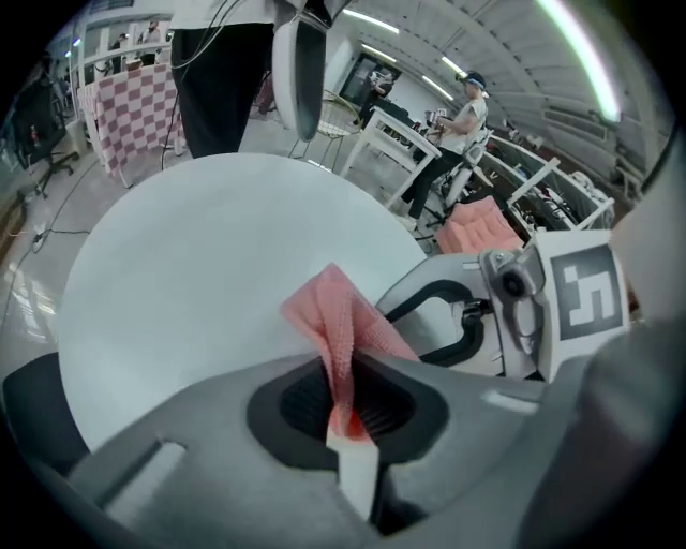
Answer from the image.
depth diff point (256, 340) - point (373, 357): 3.4 centimeters
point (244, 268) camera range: 14.0 centimeters
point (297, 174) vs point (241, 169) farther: point (297, 174)
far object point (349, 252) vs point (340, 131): point (340, 131)
